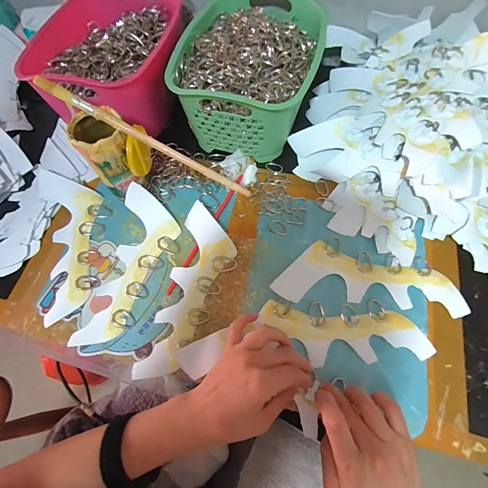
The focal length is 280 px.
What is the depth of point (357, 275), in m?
0.366
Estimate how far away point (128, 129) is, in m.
0.334
